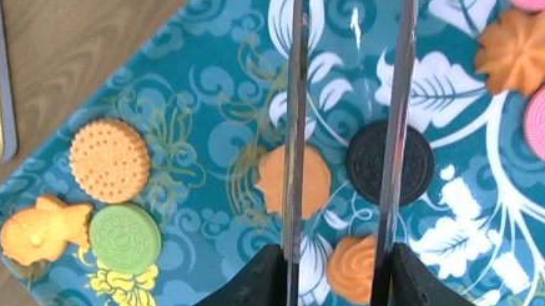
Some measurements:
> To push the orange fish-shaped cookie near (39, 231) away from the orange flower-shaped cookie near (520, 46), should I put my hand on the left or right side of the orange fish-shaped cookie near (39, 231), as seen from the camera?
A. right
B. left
A. right
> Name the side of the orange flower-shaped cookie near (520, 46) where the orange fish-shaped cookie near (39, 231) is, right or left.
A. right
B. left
B. left
